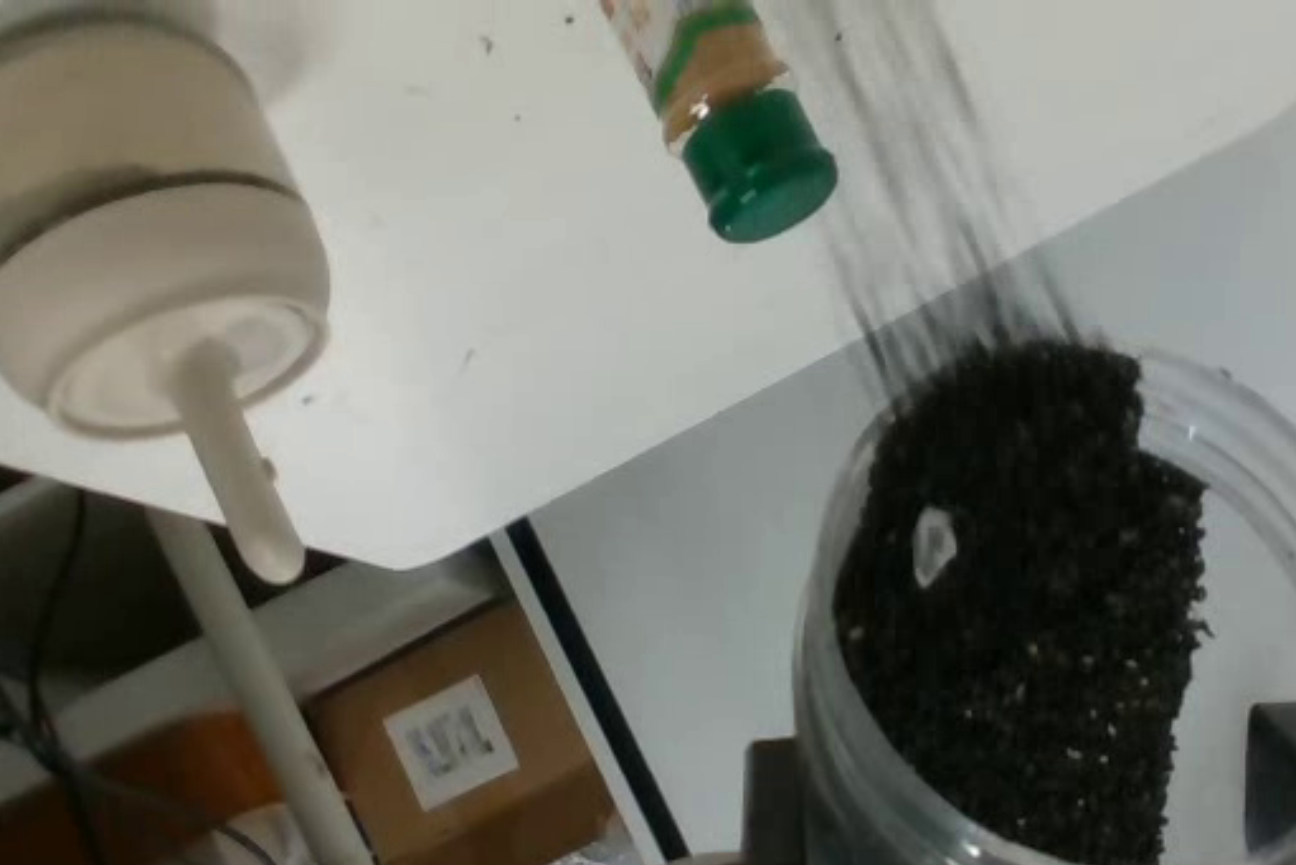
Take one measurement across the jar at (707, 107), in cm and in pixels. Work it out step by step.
True size ~ 3.5 cm
Endpoints: (662, 131), (784, 69)
Apparent size = sqrt((784 - 662)**2 + (131 - 69)**2) = 137 px
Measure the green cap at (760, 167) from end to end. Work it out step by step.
True size ~ 3.6 cm
Endpoints: (729, 105), (790, 227)
Apparent size = sqrt((790 - 729)**2 + (227 - 105)**2) = 136 px
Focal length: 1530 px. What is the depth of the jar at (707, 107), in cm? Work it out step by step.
Distance from the camera = focal length * true size / apparent size = 1530 * 3.5 / 137 = 39.1 cm
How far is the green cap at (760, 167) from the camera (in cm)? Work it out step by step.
Distance from the camera = focal length * true size / apparent size = 1530 * 3.6 / 136 = 40.5 cm
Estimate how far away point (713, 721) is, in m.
1.130
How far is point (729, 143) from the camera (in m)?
0.383
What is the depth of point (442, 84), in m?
0.462
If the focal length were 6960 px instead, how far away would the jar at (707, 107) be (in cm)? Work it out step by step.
Distance from the camera = focal length * true size / apparent size = 6960 * 3.5 / 137 = 177.8 cm
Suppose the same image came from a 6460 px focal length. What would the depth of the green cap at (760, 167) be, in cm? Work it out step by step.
Distance from the camera = focal length * true size / apparent size = 6460 * 3.6 / 136 = 171.0 cm
